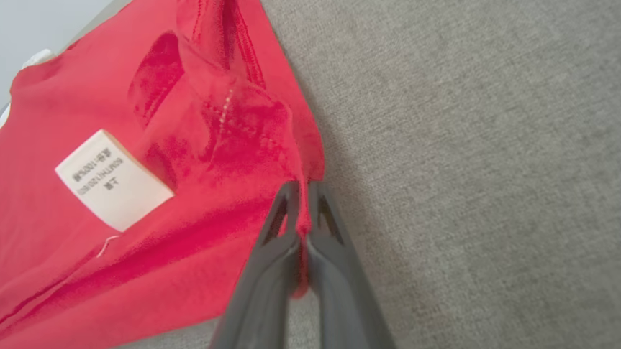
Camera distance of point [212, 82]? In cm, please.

13.0 cm.

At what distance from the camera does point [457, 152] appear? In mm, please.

97 mm.

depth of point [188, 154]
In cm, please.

14.2 cm.

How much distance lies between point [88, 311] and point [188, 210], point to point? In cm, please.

6.8 cm.

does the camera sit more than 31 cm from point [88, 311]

No.

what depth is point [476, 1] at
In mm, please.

106 mm.

